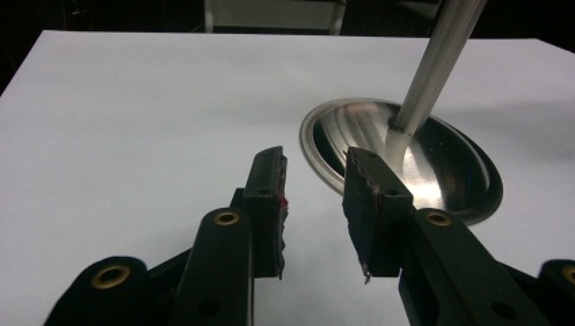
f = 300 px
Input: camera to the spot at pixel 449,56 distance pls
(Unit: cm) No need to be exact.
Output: 17 centimetres.
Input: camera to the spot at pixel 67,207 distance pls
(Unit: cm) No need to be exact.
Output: 15 centimetres.
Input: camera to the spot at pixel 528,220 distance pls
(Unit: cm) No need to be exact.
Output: 18 centimetres.
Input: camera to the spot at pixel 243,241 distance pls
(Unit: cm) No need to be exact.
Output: 6 centimetres.
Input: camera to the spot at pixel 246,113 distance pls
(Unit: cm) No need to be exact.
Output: 24 centimetres.
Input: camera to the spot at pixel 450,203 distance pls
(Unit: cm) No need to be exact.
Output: 18 centimetres.
